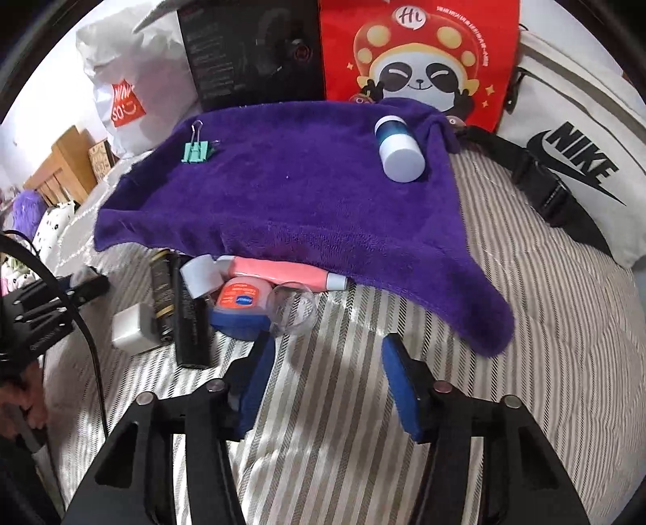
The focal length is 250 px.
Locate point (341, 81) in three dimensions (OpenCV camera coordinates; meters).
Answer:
(0.016, -0.235, 0.235)

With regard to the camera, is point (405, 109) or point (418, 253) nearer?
point (418, 253)

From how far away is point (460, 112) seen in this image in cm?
22.6

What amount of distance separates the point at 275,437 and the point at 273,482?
0.027 m

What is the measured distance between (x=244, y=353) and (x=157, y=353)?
0.068m

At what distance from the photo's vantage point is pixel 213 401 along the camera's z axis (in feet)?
0.216

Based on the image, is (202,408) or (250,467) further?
(250,467)

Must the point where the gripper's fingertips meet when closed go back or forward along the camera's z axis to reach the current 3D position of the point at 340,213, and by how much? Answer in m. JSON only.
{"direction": "forward", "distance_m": 0.053}

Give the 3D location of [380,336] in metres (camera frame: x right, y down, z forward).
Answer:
(0.029, 0.035, 0.135)

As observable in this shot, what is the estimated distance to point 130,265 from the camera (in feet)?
0.587

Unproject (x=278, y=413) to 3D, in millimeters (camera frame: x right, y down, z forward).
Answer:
(-26, 74, 115)

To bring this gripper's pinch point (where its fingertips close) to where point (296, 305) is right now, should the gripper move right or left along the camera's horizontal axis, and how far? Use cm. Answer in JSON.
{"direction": "left", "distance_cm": 2.0}

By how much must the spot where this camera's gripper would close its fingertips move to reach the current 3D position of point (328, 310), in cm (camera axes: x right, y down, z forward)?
(-0.1, -1.5, 1.6)

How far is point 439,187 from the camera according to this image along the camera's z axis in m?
0.161

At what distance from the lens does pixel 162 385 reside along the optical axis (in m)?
0.122

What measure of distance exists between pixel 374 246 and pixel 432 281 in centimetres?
3.7

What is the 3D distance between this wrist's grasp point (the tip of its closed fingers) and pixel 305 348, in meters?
0.016

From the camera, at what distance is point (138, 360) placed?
0.430 ft

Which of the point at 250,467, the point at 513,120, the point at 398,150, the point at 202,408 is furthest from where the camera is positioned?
the point at 513,120

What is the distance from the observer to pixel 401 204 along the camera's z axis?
0.184 meters

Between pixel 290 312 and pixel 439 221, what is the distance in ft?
0.352

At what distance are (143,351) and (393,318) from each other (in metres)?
0.169

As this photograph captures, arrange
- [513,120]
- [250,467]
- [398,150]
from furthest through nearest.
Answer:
1. [513,120]
2. [398,150]
3. [250,467]

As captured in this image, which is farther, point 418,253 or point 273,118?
point 273,118

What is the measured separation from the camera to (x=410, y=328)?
0.135 meters

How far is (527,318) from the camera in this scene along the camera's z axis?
0.426 ft

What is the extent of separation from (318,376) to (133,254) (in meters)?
0.207
